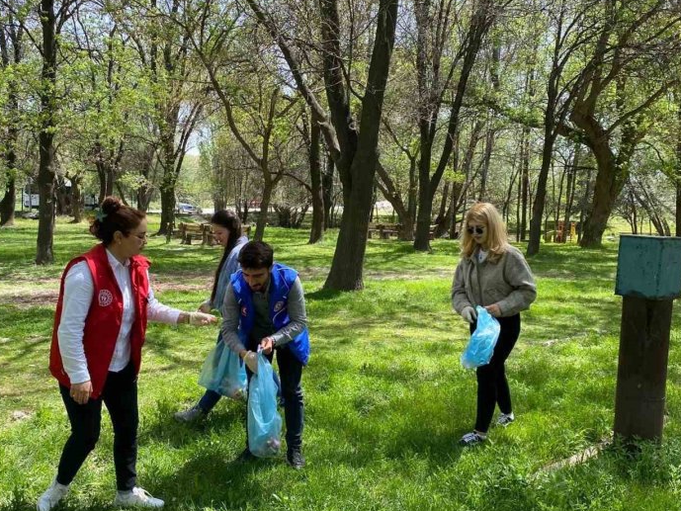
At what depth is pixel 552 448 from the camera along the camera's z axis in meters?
4.01

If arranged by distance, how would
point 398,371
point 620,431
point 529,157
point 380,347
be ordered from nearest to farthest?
point 620,431 → point 398,371 → point 380,347 → point 529,157

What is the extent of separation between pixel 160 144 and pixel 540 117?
13790mm

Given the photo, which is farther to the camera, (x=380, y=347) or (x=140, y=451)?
(x=380, y=347)

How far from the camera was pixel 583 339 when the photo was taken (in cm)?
737

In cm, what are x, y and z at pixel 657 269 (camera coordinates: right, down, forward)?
(178, 8, 340)

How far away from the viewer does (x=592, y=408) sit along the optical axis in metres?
4.71

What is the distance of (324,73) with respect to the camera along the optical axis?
1016cm

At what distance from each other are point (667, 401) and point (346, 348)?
128 inches

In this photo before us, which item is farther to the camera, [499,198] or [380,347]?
[499,198]

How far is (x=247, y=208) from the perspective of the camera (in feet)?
152

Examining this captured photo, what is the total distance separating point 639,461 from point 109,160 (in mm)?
23181

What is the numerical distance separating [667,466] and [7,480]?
3.93 m

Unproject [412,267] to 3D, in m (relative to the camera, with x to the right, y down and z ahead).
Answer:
(1.83, 0.31, 15.05)

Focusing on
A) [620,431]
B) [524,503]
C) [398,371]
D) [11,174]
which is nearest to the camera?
[524,503]

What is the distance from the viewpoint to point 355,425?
171 inches

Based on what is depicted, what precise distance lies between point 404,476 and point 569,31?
49.5ft

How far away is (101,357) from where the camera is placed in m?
2.83

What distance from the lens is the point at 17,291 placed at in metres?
10.9

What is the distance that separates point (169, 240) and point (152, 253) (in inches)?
217

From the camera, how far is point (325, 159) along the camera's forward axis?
94.1 ft

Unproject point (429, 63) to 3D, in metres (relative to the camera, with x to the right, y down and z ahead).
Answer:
(2.48, -5.37, 16.71)

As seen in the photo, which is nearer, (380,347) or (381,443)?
(381,443)
